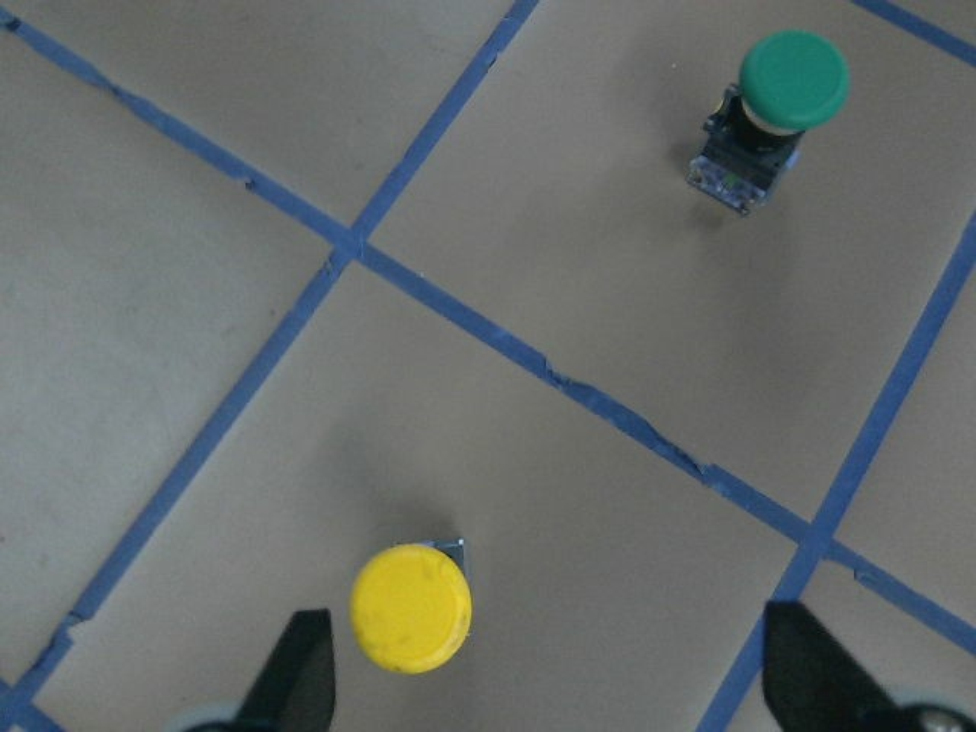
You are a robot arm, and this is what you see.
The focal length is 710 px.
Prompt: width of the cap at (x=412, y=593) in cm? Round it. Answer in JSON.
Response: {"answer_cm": 4}

